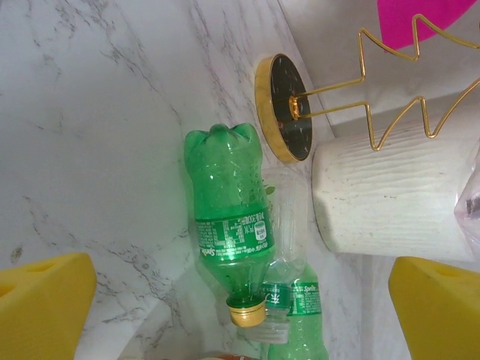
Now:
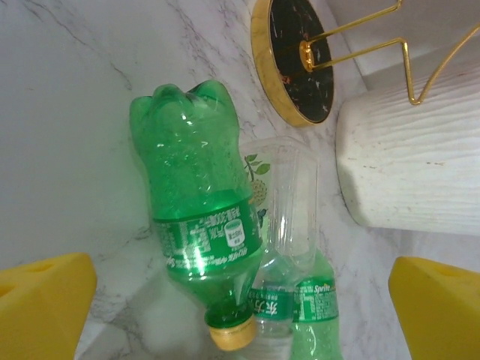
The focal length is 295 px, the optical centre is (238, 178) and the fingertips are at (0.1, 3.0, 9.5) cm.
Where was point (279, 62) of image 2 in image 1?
[276, 111]
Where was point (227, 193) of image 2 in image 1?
[254, 202]
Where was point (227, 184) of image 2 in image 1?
[254, 196]
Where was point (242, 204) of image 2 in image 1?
[265, 210]
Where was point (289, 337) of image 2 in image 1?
[288, 323]
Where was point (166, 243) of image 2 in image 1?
[209, 237]
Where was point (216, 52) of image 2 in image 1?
[232, 100]
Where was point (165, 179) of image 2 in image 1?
[212, 189]
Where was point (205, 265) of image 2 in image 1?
[239, 253]
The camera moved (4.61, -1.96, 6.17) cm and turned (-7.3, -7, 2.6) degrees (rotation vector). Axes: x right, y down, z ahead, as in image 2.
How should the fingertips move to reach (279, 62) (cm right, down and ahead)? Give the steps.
In image 1: (276, 111)
Lens distortion: small
With the camera's turn undone = (276, 111) rotated by (7.3, 7, -2.6) degrees = (312, 65)
Disparity in x = 312 - 279 = 33 px
Pixels from centre = 312 - 238 = 74 px
Depth = (focal length * move right - pixels from centre * move ahead) / disparity = (295 * 4.61 - 74 * 6.17) / 33 = (1359.95 - 456.58) / 33 = 903.37 / 33 = 27.4 cm
Right of the camera = (x - centre x) * depth / focal length = (279 - 238) * 27.4 / 295 = 3.8 cm
Down from the camera = (y - centre y) * depth / focal length = (62 - 178) * 27.4 / 295 = -10.8 cm
Offset = (right, down, depth) - fingertips = (3.8, -10.8, 27.4) - (0.1, 3.0, 9.5) = (3.7, -13.8, 17.9) cm
Is that point where the fingertips would close? no
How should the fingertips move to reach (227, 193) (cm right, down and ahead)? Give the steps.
In image 1: (254, 202)
Lens distortion: small
With the camera's turn undone = (254, 202) rotated by (7.3, 7, -2.6) degrees = (291, 163)
Disparity in x = 291 - 227 = 64 px
Pixels from centre = 291 - 238 = 53 px
Depth = (focal length * move right - pixels from centre * move ahead) / disparity = (295 * 4.61 - 53 * 6.17) / 64 = (1359.95 - 327.01) / 64 = 1032.94 / 64 = 16.1 cm
Right of the camera = (x - centre x) * depth / focal length = (227 - 238) * 16.1 / 295 = -0.6 cm
Down from the camera = (y - centre y) * depth / focal length = (193 - 178) * 16.1 / 295 = 0.8 cm
Offset = (right, down, depth) - fingertips = (-0.6, 0.8, 16.1) - (0.1, 3.0, 9.5) = (-0.7, -2.2, 6.6) cm
Is that point where the fingertips would close? no
